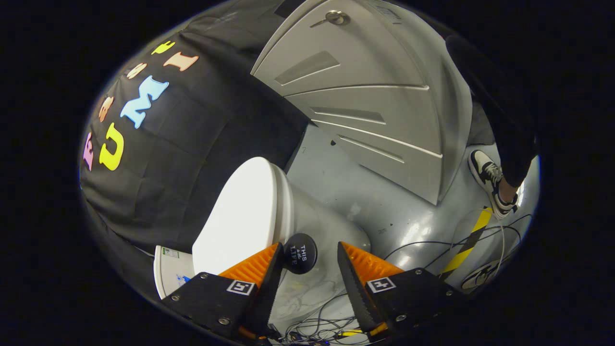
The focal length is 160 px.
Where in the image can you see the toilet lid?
[240,216]

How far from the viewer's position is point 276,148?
1.192 metres

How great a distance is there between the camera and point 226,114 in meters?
0.823

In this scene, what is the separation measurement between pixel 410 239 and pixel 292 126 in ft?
4.041

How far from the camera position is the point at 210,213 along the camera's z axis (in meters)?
0.884

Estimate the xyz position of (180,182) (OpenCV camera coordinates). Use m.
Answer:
(-0.824, 0.054, 0.700)

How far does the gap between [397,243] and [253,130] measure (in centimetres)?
114.5

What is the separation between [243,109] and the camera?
2.950 feet

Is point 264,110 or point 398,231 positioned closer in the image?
point 398,231

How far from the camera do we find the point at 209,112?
0.733 m

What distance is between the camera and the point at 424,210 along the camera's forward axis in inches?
19.47

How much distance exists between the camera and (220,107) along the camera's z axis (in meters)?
0.778

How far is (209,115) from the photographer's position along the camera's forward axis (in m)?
0.742

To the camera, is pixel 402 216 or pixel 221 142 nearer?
pixel 402 216

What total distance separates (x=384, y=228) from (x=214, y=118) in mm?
1170

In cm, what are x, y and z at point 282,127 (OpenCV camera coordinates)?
(-24.0, -44.3, 118.4)

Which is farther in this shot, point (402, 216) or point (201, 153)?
point (201, 153)

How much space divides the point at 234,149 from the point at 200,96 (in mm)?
504
